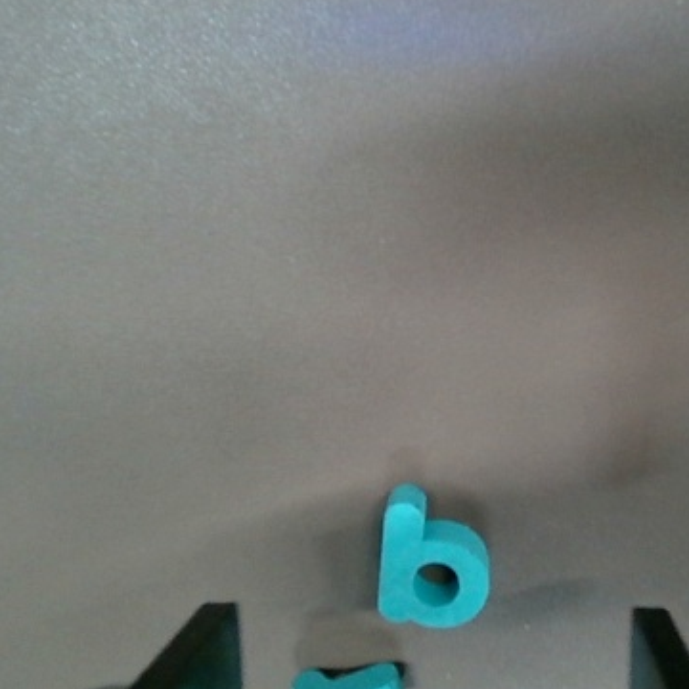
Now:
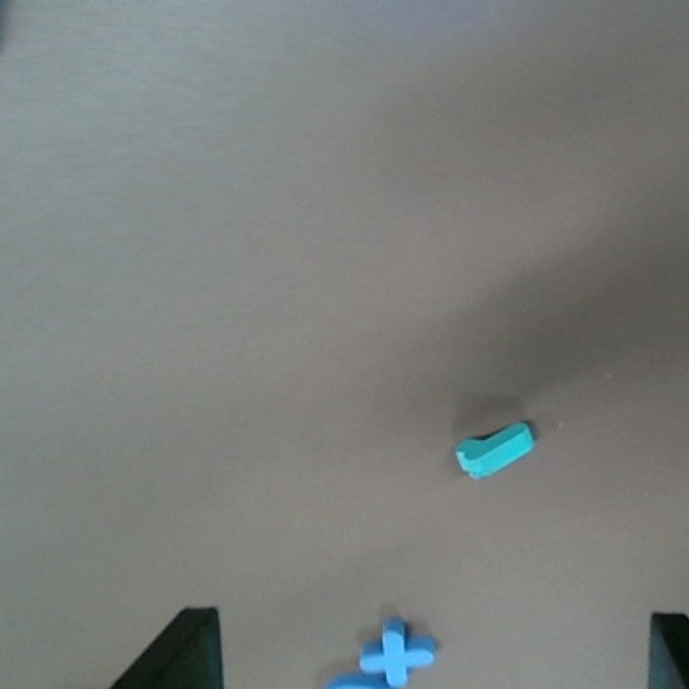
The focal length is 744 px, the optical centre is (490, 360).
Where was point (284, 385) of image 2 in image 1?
[58, 550]
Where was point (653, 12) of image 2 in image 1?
[672, 130]
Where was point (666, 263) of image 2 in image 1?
[635, 492]
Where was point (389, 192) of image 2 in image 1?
[234, 318]
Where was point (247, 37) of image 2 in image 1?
[43, 56]
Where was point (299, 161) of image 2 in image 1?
[106, 251]
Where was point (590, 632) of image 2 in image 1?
out of view
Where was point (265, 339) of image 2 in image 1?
[35, 485]
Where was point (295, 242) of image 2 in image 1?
[90, 362]
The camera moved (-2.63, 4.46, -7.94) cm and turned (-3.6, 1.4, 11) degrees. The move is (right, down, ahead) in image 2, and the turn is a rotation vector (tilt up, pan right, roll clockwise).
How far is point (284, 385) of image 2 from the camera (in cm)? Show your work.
Match in image 1: (58, 550)
Lens distortion: small
Without the rotation = (58, 550) rotated by (3.6, -1.4, -11) degrees = (81, 583)
Disparity in x = 81 - 284 = -203 px
Pixels from centre = 81 - 490 = -409 px
Depth = (focal length · move right - pixels from centre · move ahead) / disparity = (744 · (-2.63) - (-409) · (-7.94)) / (-203) = (-1956.72 - 3247.46) / (-203) = -5204.18 / (-203) = 25.6 cm
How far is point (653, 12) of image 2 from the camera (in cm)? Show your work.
Match in image 1: (672, 130)
Lens distortion: small
Without the rotation = (672, 130) rotated by (3.6, -1.4, -11) degrees = (604, 50)
Disparity in x = 604 - 653 = -49 px
Pixels from centre = 604 - 490 = 114 px
Depth = (focal length · move right - pixels from centre · move ahead) / disparity = (744 · (-2.63) - 114 · (-7.94)) / (-49) = (-1956.72 - (-905.16)) / (-49) = -1051.56 / (-49) = 21.5 cm
